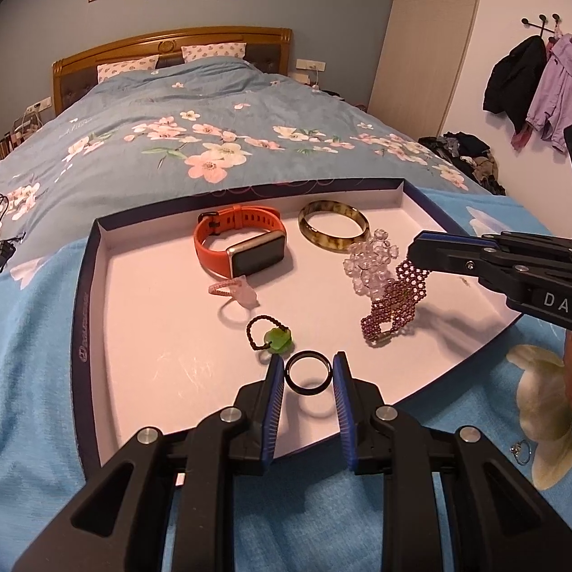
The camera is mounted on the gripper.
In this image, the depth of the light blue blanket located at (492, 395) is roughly 14.9 cm.
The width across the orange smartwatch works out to 6.2 cm.
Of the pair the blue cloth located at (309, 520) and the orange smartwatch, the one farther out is the orange smartwatch.
